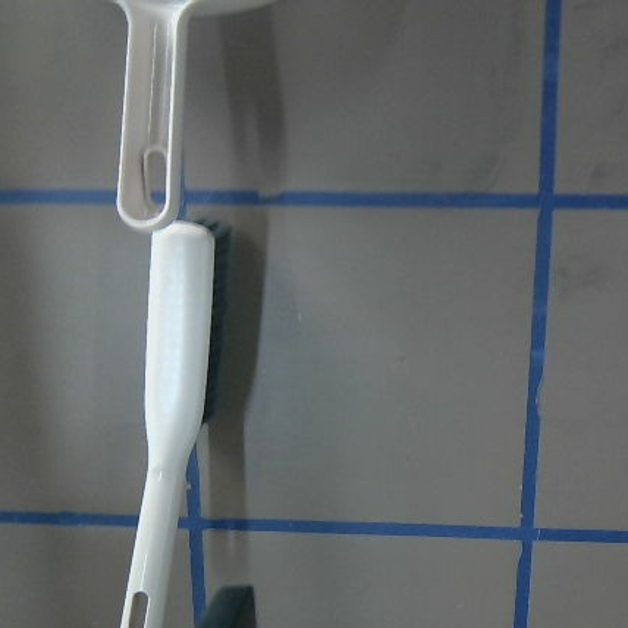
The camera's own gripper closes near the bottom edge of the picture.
(1) gripper to the thin handle located at (150, 143): go left or go right?
Solution: Left
(2) Still short of the thin handle located at (150, 143) after the jaws advance 0.2 m straight ahead? (Y/N)
Solution: Y
